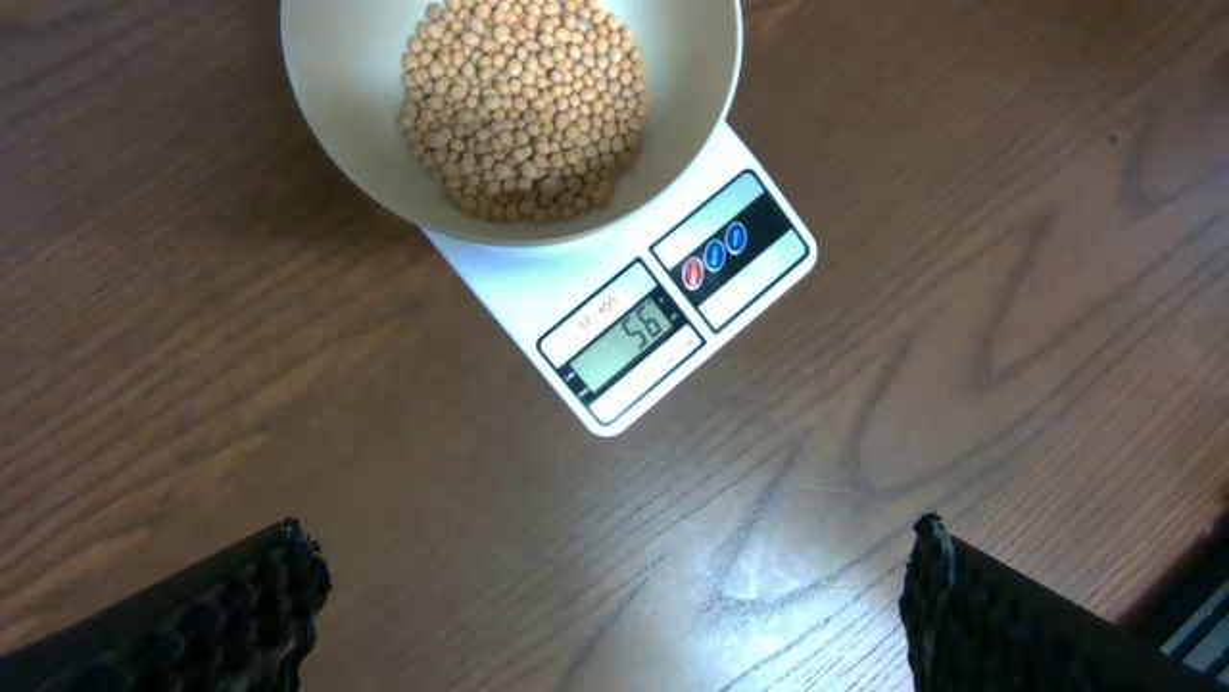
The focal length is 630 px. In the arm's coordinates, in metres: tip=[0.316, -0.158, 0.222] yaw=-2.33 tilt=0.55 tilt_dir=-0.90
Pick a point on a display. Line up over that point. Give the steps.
Display: pixel (642, 327)
Spot straight below the gripper: (578, 449)
Offset right in the image ≈ 0.031 m
Offset up in the image ≈ 0.062 m
Image right, in the arm's axes = (cos(yaw), sin(yaw)) = (cos(-2.33), sin(-2.33)) = (-0.688, -0.725)
Image up, in the arm's axes = (-sin(yaw), cos(yaw)) = (0.725, -0.688)
Move = offset right × image right + offset up × image up = 0.031 × (-0.688, -0.725) + 0.062 × (0.725, -0.688) = (0.024, -0.065) m
New position = tip + move = (0.316, -0.158) + (0.024, -0.065) = (0.340, -0.223) m
Length of the move = √(0.024² + (-0.065)²) = 0.069 m
Lined up before the move (within 0.02 m)? 0.069 ≥ 0.02, so no
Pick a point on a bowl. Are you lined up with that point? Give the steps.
Bowl: pixel (342, 35)
Spot straight below the gripper: (578, 449)
Offset right in the image ≈ -0.100 m
Offset up in the image ≈ 0.170 m
Image right, in the arm's axes = (cos(yaw), sin(yaw)) = (cos(-2.33), sin(-2.33)) = (-0.688, -0.725)
Image up, in the arm's axes = (-sin(yaw), cos(yaw)) = (0.725, -0.688)
Move = offset right × image right + offset up × image up = -0.100 × (-0.688, -0.725) + 0.170 × (0.725, -0.688) = (0.192, -0.044) m
New position = tip + move = (0.316, -0.158) + (0.192, -0.044) = (0.508, -0.202) m
Length of the move = √(0.192² + (-0.044)²) = 0.197 m
Lined up (within 0.02 m)? 0.197 ≥ 0.02, so no
